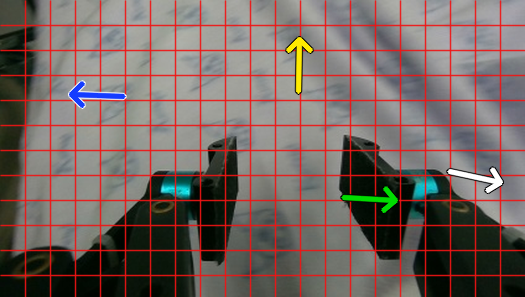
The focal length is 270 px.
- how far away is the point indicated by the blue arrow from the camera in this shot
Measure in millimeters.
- 168 mm
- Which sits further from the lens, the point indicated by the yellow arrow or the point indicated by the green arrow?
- the point indicated by the yellow arrow
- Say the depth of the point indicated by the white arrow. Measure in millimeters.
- 124 mm
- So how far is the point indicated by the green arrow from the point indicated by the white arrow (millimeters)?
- 93 mm
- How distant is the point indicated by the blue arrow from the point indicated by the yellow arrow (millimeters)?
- 150 mm
